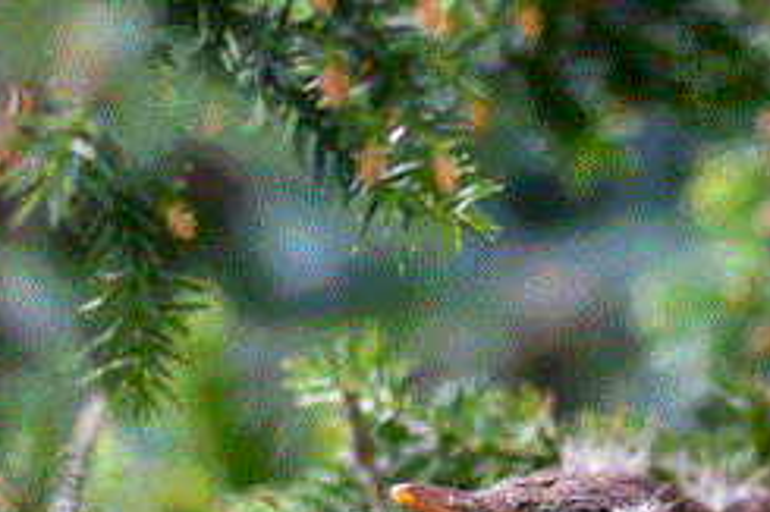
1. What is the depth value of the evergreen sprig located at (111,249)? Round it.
Approximately 34 centimetres.
